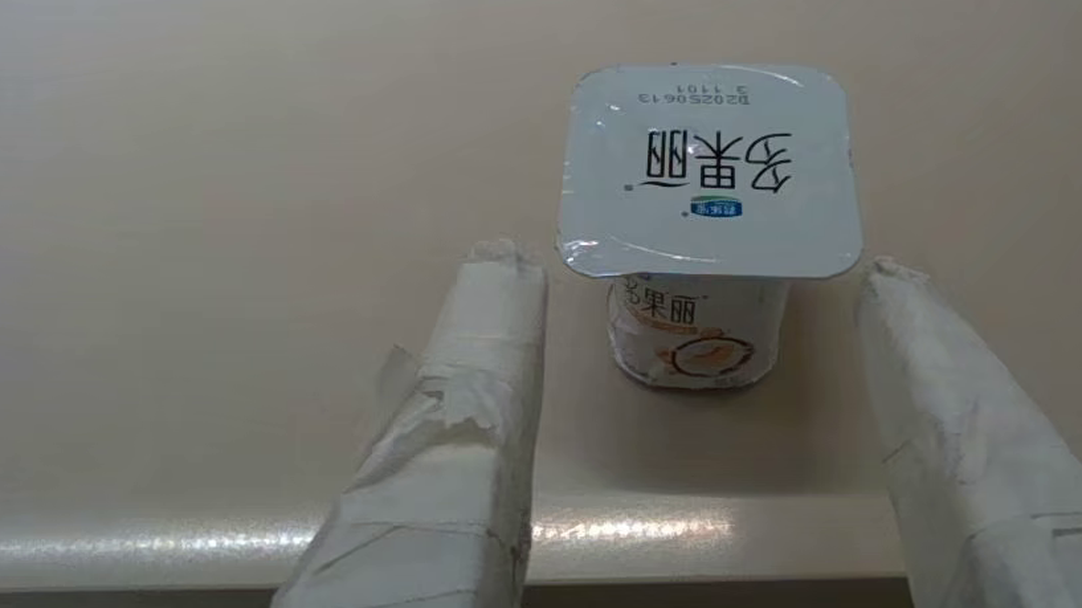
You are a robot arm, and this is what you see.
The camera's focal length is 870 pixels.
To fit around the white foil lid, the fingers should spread 6.3 centimetres.
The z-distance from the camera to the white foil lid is 18.9 centimetres.
